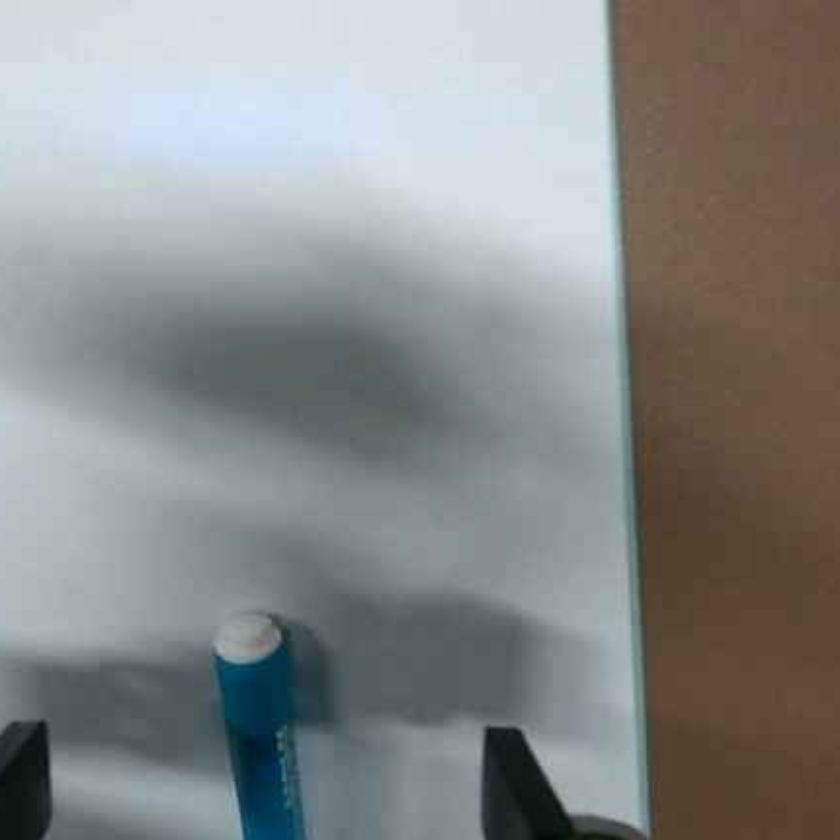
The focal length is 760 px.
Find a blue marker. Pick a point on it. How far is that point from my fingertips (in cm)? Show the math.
Where the fingertips would meet: pixel (273, 747), depth ≈ 16.4 cm
Blue marker: pixel (264, 784), depth ≈ 17.3 cm
Forward = object depth - fingertip depth = 17.3 - 16.4 = 0.9 cm
Right of the fingertips ≈ -0.3 cm
Down from the fingertips ≈ 1.2 cm
Total distance = sqrt(forward^2 + right^2 + down^2) = sqrt(0.9^2 + (-0.3)^2 + 1.2^2) = 1.5 cm
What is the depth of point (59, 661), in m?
0.180
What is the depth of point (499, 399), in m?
0.161
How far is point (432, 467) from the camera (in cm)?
16.5
